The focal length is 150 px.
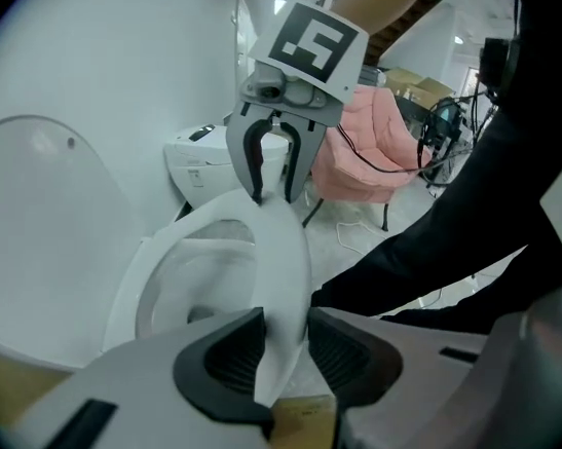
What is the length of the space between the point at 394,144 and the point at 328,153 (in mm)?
768

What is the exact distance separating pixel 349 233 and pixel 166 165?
1447mm

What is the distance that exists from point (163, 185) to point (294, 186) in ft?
2.872

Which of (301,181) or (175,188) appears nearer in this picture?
(301,181)

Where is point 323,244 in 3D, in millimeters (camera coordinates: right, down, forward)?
(344, 158, 1228)

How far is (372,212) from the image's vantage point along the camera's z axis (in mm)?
1532

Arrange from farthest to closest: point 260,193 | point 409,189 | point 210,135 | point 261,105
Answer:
1. point 409,189
2. point 210,135
3. point 260,193
4. point 261,105

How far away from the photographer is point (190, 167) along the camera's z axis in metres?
0.770

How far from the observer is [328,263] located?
1124 mm

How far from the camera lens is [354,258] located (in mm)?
1169

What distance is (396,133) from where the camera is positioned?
1077 mm

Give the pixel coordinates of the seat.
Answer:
[283, 273]

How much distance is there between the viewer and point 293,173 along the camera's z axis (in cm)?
17.0

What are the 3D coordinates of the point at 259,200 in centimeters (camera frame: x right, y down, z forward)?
(-2.6, -2.9, 18.7)

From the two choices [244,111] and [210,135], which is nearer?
[244,111]

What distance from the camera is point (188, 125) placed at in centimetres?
89.1

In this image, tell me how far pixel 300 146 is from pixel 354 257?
122.9 cm

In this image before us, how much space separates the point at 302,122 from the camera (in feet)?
0.475
